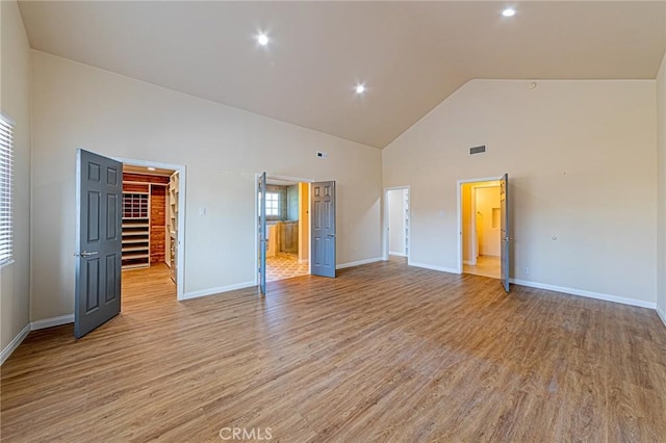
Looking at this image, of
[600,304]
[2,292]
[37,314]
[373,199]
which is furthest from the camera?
[373,199]

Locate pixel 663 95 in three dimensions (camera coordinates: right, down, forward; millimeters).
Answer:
(4546, -1740, 3688)

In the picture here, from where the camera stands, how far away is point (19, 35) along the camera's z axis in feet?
9.44

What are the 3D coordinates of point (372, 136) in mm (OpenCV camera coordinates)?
(1036, -2252, 7117)

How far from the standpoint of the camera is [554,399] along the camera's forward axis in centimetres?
208

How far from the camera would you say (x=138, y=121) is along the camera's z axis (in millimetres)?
3965

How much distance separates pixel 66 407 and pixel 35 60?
12.9 feet

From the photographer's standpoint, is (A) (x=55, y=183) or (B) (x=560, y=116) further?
(B) (x=560, y=116)

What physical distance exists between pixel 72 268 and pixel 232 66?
139 inches

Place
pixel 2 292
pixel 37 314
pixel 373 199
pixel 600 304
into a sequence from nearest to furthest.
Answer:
1. pixel 2 292
2. pixel 37 314
3. pixel 600 304
4. pixel 373 199

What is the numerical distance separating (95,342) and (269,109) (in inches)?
171

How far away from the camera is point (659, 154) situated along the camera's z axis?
3969mm

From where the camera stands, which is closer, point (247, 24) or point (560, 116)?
point (247, 24)

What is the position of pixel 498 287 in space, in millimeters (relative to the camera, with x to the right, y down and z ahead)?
(3210, 1278, 5184)

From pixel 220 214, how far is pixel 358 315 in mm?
2985

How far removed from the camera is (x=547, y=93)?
16.3 ft

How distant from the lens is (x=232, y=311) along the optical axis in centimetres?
393

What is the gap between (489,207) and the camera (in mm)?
8711

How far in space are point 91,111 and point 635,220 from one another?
8217mm

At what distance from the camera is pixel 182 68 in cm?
385

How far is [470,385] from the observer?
88.8 inches

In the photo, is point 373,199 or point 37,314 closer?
point 37,314

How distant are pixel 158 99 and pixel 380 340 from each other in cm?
469
